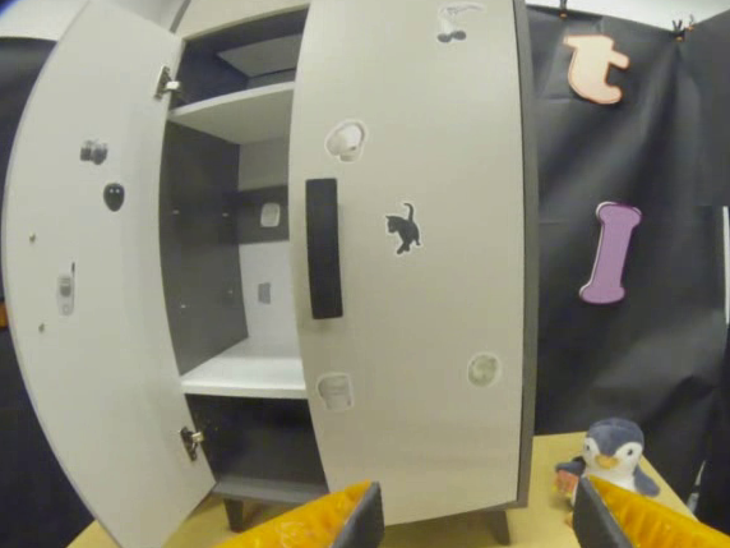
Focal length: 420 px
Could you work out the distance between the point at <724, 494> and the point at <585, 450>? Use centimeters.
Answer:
67.9 centimeters.
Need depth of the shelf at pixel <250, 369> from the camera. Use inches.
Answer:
24.0 inches.
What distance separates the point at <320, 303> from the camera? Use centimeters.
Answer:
41.4 centimeters.
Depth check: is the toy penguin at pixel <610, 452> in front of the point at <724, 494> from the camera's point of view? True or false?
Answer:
True.
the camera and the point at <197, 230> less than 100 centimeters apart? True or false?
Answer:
True.
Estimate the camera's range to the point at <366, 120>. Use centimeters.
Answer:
42.1 centimeters.
